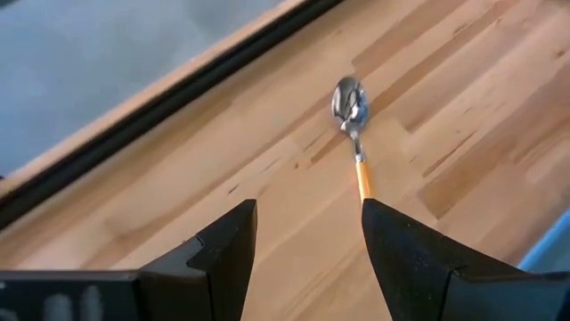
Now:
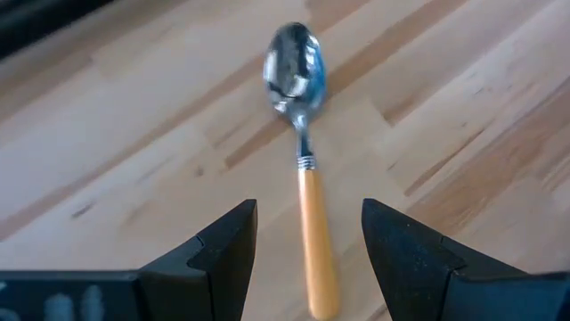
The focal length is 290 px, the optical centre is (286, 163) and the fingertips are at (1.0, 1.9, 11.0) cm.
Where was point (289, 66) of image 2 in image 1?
[348, 101]
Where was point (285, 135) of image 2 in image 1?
[345, 142]
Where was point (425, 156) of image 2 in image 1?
[434, 152]
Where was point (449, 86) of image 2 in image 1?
[447, 107]
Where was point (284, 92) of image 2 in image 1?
[345, 117]
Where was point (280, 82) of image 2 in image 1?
[342, 112]
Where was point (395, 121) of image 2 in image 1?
[413, 131]
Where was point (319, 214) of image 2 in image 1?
[369, 190]
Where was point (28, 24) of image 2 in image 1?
[198, 88]
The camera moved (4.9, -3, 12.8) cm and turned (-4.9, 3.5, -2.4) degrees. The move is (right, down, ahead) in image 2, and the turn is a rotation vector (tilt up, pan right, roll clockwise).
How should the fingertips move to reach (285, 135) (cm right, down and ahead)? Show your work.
In image 1: (345, 142)
Lens distortion: small
Corrected for the turn = (345, 142) rotated by (4.9, -3.5, 2.4) degrees = (329, 119)
Parallax in x = 329 - 285 = 44 px
Pixels from centre = 329 - 286 = 43 px
Depth = (focal length × move right - pixels from centre × move ahead) / parallax = (290 × 4.9 - 43 × 12.8) / 44 = (1421 - 550.4) / 44 = 870.6 / 44 = 19.8 cm
Right of the camera = (x - centre x) × depth / focal length = (285 - 286) × 19.8 / 290 = -0.1 cm
Down from the camera = (y - centre y) × depth / focal length = (135 - 163) × 19.8 / 290 = -1.9 cm
From the fingertips = (right, down, depth) - fingertips = (-0.1, -1.9, 19.8) - (1.0, 1.9, 11.0) = (-1.1, -3.8, 8.8) cm
Between the fingers? no
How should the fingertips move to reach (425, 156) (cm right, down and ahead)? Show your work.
In image 1: (434, 152)
Lens distortion: small
Corrected for the turn = (434, 152) rotated by (4.9, -3.5, 2.4) degrees = (414, 133)
Parallax in y = 133 - 156 = -23 px
Pixels from centre = 133 - 163 = -30 px
Depth = (focal length × move down - pixels from centre × move ahead) / parallax = (290 × (-3) - (-30) × 12.8) / (-23) = (-870 - (-384)) / (-23) = -486 / (-23) = 21.1 cm
Right of the camera = (x - centre x) × depth / focal length = (425 - 286) × 21.1 / 290 = 10.1 cm
Down from the camera = (y - centre y) × depth / focal length = (156 - 163) × 21.1 / 290 = -0.5 cm
From the fingertips = (right, down, depth) - fingertips = (10.1, -0.5, 21.1) - (1.0, 1.9, 11.0) = (9.1, -2.4, 10.1) cm
Between the fingers? no
